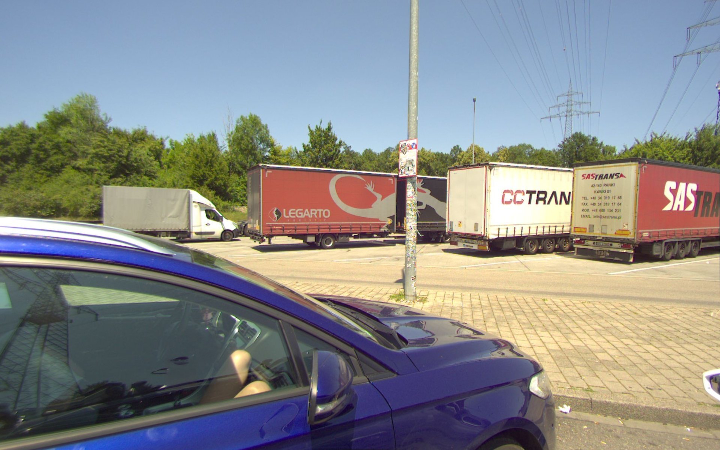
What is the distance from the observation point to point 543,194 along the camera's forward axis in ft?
58.3

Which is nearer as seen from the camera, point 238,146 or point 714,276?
point 714,276

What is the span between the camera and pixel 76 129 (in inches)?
1594

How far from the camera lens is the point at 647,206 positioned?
14775 millimetres

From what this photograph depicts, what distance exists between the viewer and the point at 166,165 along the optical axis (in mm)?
43387

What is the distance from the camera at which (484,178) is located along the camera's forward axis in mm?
15805

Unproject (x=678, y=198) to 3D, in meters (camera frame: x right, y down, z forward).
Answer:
(13.81, -1.23, 16.16)

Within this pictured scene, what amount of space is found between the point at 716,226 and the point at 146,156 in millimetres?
46910

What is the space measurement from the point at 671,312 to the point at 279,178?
15.2m

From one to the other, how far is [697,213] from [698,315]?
15.8 m

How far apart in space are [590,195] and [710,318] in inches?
447

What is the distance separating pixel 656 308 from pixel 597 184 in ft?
35.9

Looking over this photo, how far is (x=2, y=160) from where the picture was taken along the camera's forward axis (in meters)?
37.4

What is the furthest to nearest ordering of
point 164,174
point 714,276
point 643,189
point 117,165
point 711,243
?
point 164,174, point 117,165, point 711,243, point 643,189, point 714,276

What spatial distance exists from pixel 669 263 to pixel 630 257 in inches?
69.1

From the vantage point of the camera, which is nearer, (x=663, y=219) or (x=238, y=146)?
(x=663, y=219)

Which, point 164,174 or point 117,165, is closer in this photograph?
point 117,165

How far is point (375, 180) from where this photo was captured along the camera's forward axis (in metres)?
20.5

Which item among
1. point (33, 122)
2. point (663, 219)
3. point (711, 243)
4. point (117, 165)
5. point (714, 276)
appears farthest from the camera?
point (33, 122)

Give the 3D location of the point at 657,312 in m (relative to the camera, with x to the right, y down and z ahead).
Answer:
(4.63, 1.29, 5.80)

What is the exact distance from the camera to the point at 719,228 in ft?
61.3

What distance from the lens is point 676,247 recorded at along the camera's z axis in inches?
654

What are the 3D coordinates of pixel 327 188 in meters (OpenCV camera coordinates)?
(-1.82, -1.93, 19.02)
